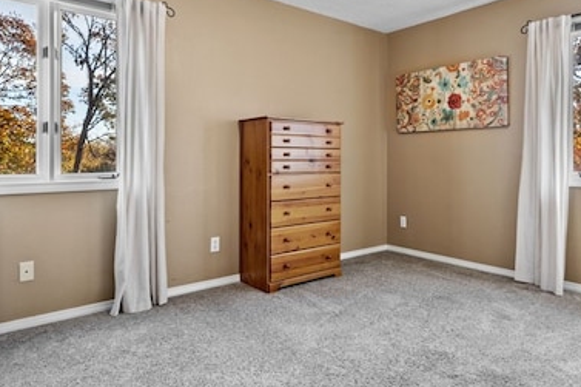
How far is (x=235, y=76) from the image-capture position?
3.77 meters

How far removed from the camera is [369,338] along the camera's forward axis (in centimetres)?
264

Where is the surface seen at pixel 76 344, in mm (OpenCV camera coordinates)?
(-1203, 846, 2702)

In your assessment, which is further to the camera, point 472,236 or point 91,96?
point 472,236

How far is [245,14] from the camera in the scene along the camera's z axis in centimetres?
378

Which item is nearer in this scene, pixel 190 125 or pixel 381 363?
pixel 381 363

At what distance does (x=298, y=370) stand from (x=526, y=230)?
2.35m

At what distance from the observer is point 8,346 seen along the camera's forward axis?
2709 mm

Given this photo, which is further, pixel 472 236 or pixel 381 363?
pixel 472 236

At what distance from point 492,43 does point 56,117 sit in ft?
11.9

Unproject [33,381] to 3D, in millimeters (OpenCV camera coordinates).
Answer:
(-1210, 883, 2294)

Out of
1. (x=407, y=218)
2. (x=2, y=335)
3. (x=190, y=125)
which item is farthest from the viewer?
(x=407, y=218)

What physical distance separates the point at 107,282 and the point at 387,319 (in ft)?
6.49

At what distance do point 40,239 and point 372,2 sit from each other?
3297 mm

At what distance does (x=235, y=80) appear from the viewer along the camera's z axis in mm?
3770

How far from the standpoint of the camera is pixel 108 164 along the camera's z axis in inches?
129

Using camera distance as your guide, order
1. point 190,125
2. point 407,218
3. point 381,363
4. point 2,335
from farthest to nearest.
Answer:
point 407,218, point 190,125, point 2,335, point 381,363

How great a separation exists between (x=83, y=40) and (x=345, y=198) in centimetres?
282

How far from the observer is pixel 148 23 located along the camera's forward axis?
3.17 meters

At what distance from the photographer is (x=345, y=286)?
3692 mm

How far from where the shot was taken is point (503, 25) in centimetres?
366

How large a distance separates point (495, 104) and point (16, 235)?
12.6ft

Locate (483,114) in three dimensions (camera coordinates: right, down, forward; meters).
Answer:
(1.82, -0.74, 3.87)
